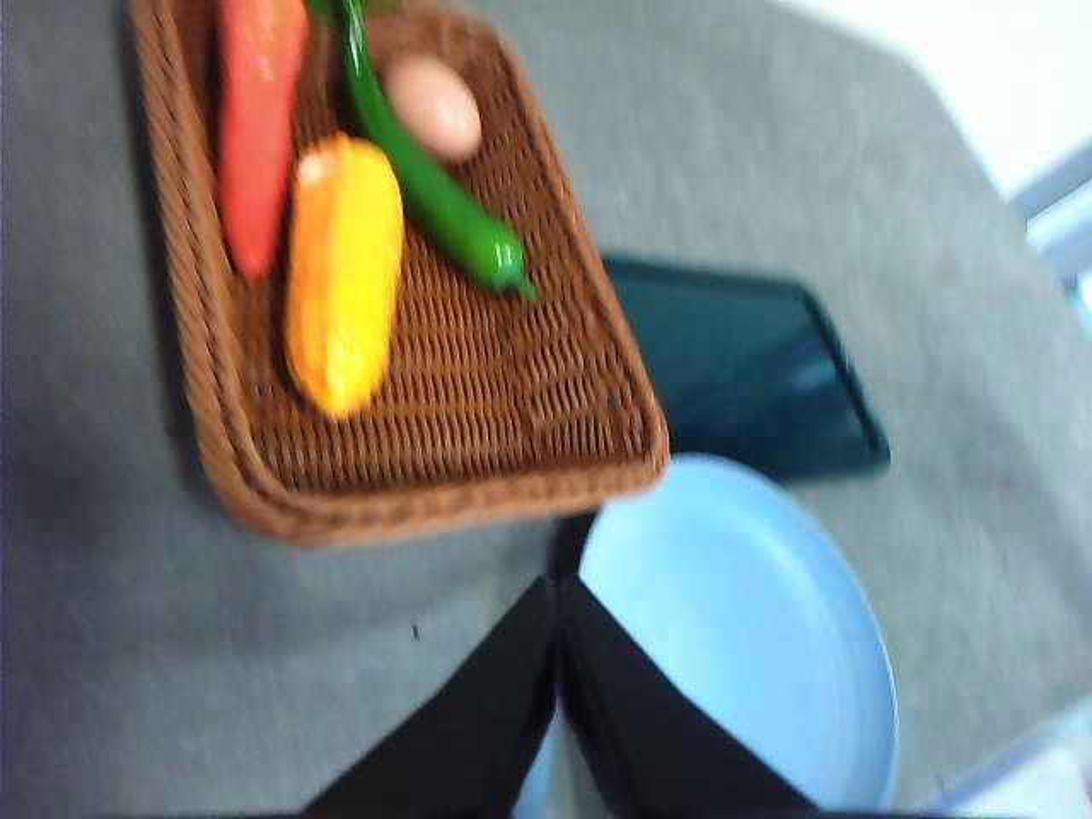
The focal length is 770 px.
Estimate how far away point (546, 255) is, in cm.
39.7
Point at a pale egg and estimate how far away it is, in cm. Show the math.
Location: (432, 104)
Edges: (400, 55), (472, 156)
Size in the image = sqrt((472 - 400)**2 + (156 - 55)**2) = 124 px
Physical size ~ 6.5 cm
Depth = focal length * physical size / size in the image = 770 * 6.5 / 124 = 40.4 cm
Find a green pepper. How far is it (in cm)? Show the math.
Location: (437, 198)
Edges: (343, 38), (506, 289)
Size in the image = sqrt((506 - 343)**2 + (289 - 38)**2) = 299 px
Physical size ~ 14.9 cm
Depth = focal length * physical size / size in the image = 770 * 14.9 / 299 = 38.4 cm
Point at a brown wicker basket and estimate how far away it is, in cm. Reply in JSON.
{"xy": [565, 427], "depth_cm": 37.2}
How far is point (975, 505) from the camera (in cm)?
60.0
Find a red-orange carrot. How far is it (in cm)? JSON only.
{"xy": [258, 120], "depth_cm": 33.3}
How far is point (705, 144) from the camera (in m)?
0.64
